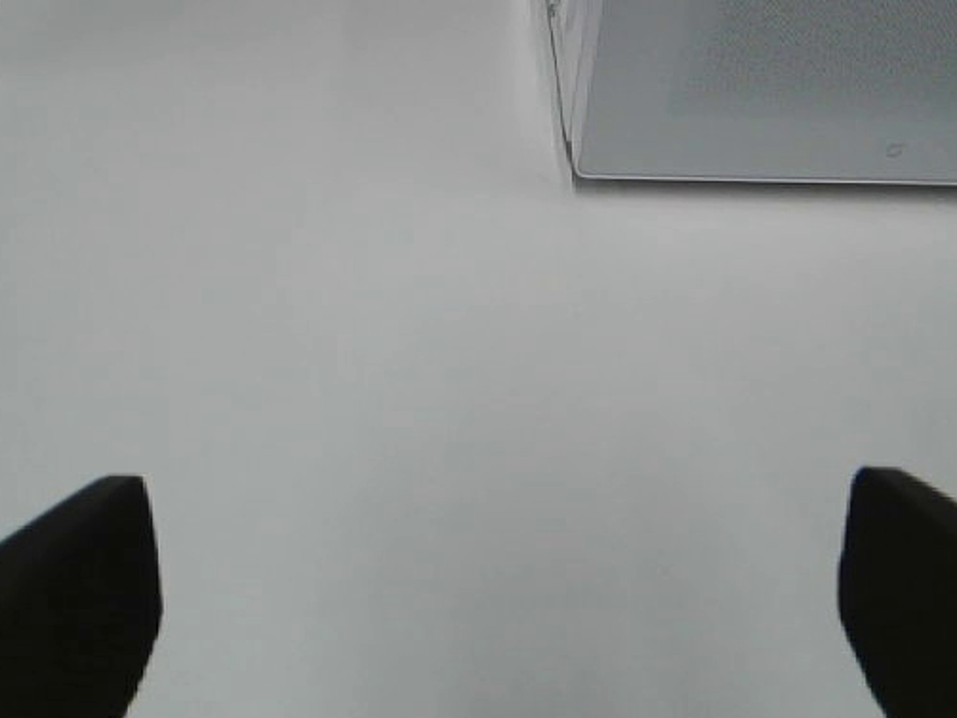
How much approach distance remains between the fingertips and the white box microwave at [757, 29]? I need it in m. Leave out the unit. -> 0.364
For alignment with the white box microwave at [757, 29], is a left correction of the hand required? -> No
